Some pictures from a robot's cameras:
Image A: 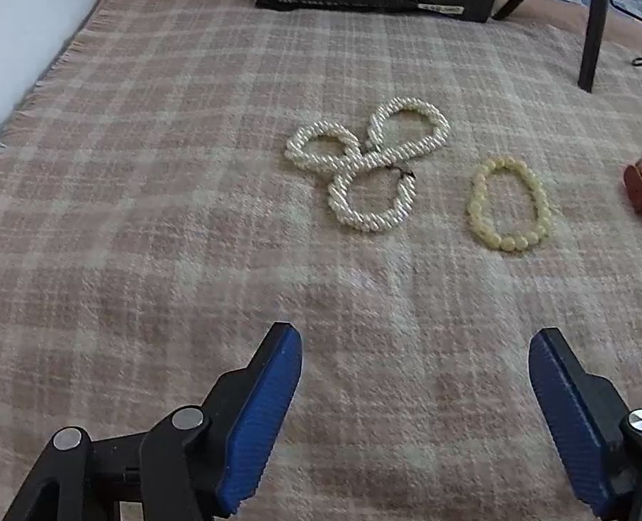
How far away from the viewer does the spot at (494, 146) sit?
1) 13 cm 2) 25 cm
2
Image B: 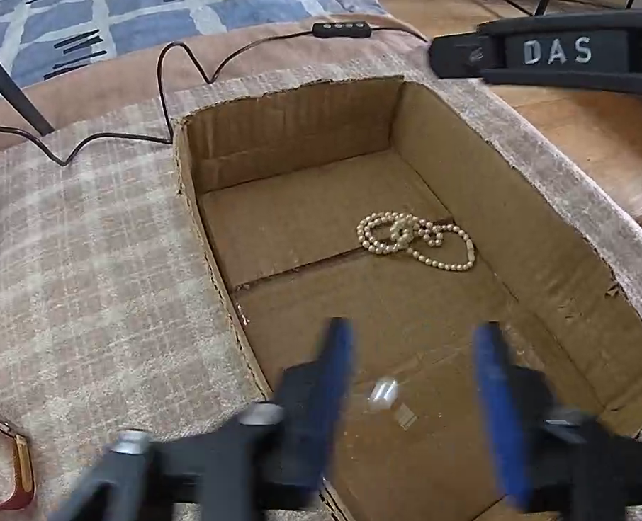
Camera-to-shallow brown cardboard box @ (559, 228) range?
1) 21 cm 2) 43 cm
1
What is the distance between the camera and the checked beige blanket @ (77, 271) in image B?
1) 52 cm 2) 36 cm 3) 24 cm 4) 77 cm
3
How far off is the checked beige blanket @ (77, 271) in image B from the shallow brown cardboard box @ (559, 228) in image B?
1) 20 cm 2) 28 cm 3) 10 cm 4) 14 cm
2
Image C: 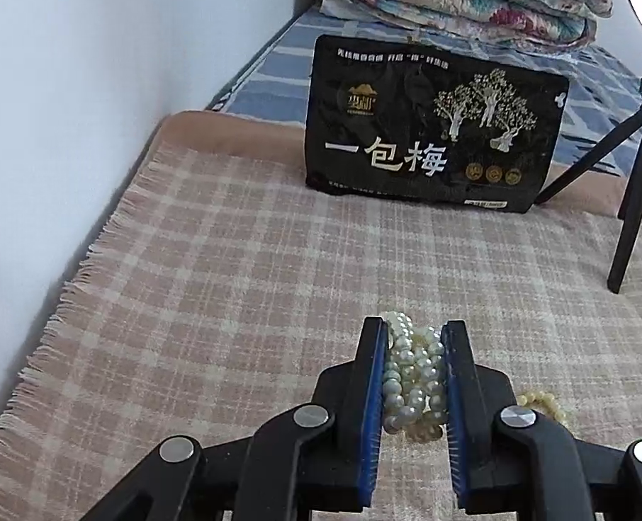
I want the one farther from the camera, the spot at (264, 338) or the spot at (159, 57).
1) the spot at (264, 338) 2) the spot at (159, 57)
2
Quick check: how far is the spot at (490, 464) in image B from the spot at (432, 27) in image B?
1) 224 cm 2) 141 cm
2
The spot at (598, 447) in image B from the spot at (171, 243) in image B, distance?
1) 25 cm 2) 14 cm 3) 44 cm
1
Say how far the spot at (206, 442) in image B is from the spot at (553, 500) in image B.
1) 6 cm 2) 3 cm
1
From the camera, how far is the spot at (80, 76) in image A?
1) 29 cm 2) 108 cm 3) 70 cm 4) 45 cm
1
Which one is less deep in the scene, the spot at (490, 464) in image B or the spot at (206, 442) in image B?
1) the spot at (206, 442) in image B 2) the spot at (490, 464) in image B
1
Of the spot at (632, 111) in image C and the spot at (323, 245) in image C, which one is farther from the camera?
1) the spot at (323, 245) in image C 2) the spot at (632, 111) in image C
2
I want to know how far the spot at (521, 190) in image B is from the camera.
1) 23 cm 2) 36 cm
1
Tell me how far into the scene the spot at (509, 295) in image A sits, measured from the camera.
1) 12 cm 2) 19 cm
2
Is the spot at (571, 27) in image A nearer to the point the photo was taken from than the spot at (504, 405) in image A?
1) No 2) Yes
1
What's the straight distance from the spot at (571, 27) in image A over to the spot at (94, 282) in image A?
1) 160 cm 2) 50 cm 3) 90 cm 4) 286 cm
2
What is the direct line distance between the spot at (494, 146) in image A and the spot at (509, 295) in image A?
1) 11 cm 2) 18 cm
1
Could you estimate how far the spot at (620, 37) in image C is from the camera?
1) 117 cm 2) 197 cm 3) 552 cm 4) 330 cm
1
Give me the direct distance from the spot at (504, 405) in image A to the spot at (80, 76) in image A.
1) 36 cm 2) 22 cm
1
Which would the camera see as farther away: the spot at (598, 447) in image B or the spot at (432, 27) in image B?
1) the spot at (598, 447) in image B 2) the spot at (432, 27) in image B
2
